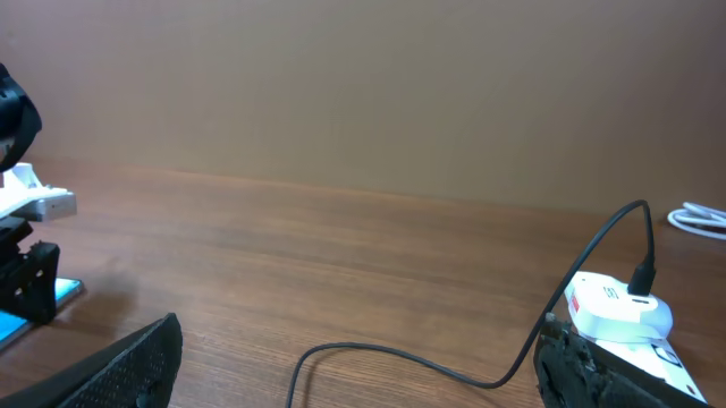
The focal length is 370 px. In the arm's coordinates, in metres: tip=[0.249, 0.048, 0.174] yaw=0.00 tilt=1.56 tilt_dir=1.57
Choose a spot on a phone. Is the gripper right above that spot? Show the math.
Phone: at (64, 285)
Spot straight below the gripper: below the image
Gap right in the image ≈ -0.317 m
Gap up in the image ≈ 0.244 m
Image right, in the arm's axes = (cos(yaw), sin(yaw)) = (cos(0.00), sin(0.00)) = (1.000, 0.000)
Image up, in the arm's axes = (-sin(yaw), cos(yaw)) = (0.000, 1.000)
Move = gap right × image right + gap up × image up = -0.317 × (1.000, 0.000) + 0.244 × (0.000, 1.000) = (-0.317, 0.244) m
New position = tip + move = (0.249, 0.048) + (-0.317, 0.244) = (-0.068, 0.292) m
Length of the move = √((-0.317)² + 0.244²) = 0.400 m
Lined up (within 0.02 m)? 0.400 ≥ 0.02, so no
